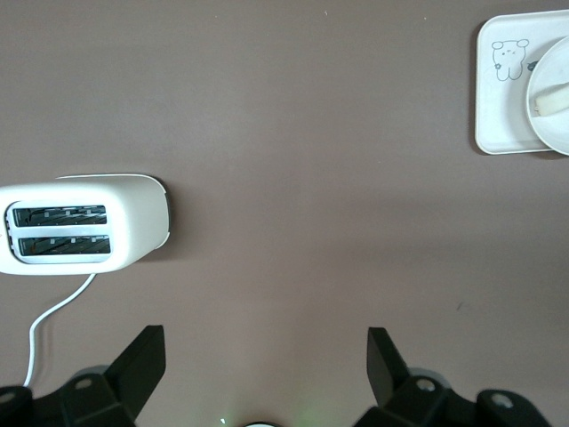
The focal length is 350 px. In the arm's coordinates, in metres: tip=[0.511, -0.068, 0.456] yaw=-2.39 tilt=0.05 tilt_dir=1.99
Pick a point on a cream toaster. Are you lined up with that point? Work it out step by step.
Cream toaster: pixel (80, 223)
Going straight down, the gripper lands at: (285, 217)
Error right in the image ≈ -0.294 m
Error up in the image ≈ 0.015 m
Image right, in the arm's axes = (cos(yaw), sin(yaw)) = (cos(-2.39), sin(-2.39)) = (-0.731, -0.683)
Image up, in the arm's axes = (-sin(yaw), cos(yaw)) = (0.683, -0.731)
Move = error right · image right + error up · image up = -0.294 · (-0.731, -0.683) + 0.015 · (0.683, -0.731) = (0.225, 0.190) m
Target = tip + move = (0.511, -0.068) + (0.225, 0.190) = (0.736, 0.122) m
Length of the move = √(0.225² + 0.190²) = 0.294 m
Lined up (within 0.02 m)? 0.294 ≥ 0.02, so no
